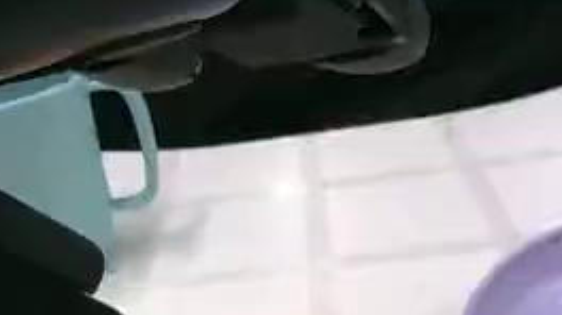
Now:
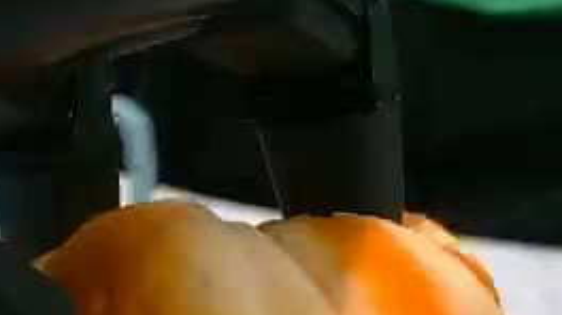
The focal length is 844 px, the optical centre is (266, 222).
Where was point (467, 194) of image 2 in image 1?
[365, 97]
